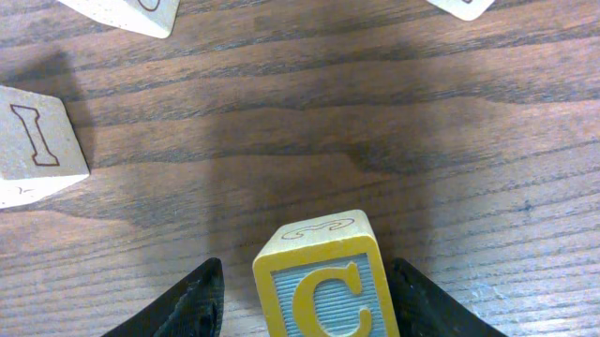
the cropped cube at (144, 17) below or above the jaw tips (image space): Above.
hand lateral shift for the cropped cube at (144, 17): Left: 0.05m.
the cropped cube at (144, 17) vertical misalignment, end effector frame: Up: 0.07m.
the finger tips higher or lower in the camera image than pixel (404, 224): Lower.
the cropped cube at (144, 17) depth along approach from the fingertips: 0.03m.
